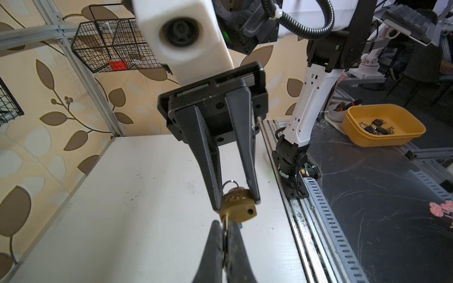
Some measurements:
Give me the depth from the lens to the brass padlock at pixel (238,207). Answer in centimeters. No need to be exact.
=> 10
